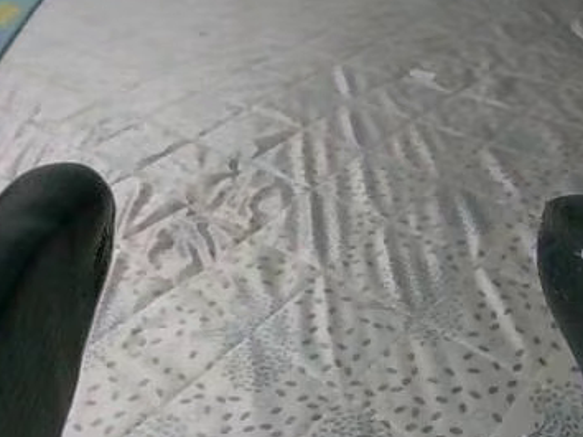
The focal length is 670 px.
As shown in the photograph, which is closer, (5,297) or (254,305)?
(5,297)

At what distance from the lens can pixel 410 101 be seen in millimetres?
834

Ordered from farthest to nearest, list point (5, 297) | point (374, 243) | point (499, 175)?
1. point (499, 175)
2. point (374, 243)
3. point (5, 297)

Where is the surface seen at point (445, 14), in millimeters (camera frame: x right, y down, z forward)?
(245, -324, 1051)

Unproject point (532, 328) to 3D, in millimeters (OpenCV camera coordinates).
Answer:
(189, 86, 536)

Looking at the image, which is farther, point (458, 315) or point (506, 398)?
point (458, 315)

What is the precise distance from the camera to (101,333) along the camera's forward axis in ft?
1.853

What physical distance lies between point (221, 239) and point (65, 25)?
0.671m

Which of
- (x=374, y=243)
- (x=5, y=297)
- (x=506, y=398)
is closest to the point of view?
(x=5, y=297)

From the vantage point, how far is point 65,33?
109.7 centimetres

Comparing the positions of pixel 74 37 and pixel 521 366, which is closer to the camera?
pixel 521 366

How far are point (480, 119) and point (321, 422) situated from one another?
17.75 inches

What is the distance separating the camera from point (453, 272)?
591 mm

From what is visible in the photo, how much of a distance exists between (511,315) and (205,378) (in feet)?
0.812

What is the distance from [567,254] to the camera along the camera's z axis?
3.69 inches

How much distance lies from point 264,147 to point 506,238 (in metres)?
0.291

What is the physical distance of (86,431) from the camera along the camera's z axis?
49.2 centimetres

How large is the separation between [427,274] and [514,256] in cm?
8.3

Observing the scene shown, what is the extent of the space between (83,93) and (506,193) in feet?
1.901

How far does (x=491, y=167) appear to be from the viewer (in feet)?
2.339

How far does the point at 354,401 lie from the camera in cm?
49.5

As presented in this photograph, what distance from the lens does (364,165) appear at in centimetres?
73.1

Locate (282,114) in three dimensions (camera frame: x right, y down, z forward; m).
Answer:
(-0.011, -0.129, 0.830)
